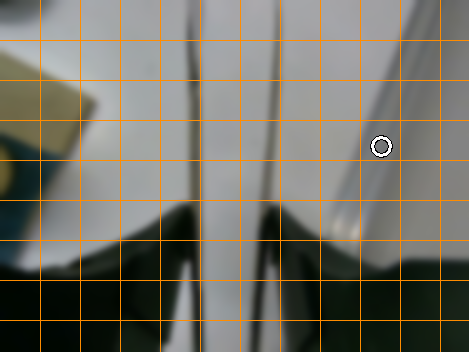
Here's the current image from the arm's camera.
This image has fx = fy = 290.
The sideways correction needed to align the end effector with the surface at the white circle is 17.6 centimeters right.
